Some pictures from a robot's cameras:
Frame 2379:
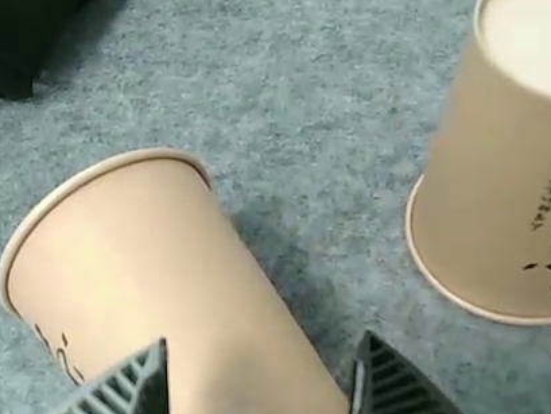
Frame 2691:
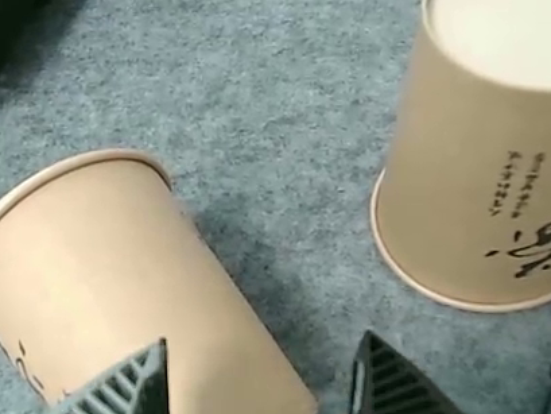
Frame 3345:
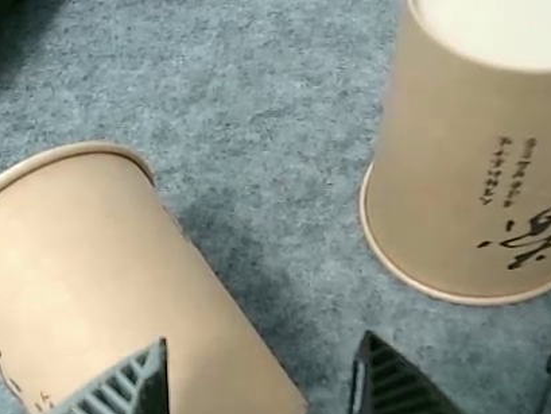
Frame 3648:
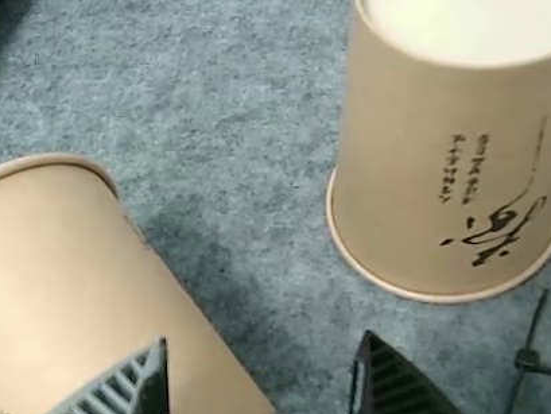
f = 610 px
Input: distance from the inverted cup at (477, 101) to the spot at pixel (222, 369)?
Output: About 3.6 inches, straight-line.
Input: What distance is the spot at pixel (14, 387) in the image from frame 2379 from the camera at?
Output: I'd say 8.5 inches.
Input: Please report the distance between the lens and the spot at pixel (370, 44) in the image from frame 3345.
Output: About 10.8 inches.
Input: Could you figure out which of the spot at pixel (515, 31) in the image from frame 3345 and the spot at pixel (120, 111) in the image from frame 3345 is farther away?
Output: The spot at pixel (120, 111) in the image from frame 3345 is further away.
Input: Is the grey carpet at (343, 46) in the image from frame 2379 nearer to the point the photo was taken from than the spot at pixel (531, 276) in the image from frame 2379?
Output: No
